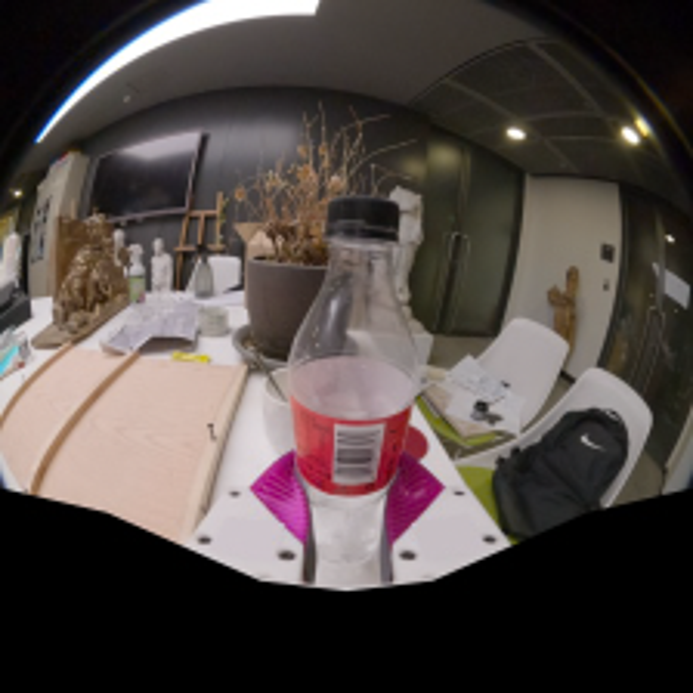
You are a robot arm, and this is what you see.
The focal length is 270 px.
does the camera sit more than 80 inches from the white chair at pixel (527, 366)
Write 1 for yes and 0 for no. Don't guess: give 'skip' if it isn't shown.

0

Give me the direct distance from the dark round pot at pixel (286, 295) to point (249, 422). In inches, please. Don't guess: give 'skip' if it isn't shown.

8.4

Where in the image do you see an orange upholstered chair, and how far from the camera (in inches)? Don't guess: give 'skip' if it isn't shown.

skip

